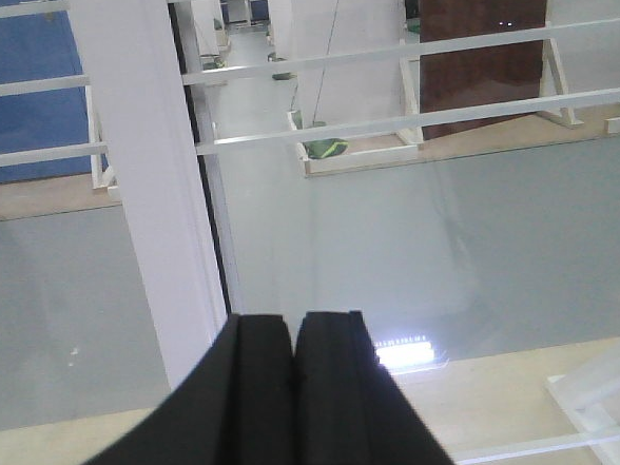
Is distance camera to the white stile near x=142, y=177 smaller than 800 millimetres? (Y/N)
Y
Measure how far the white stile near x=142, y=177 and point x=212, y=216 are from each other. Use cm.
about 7.9 centimetres
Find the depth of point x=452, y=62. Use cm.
about 48.6 centimetres
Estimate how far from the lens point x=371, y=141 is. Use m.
about 0.512 metres
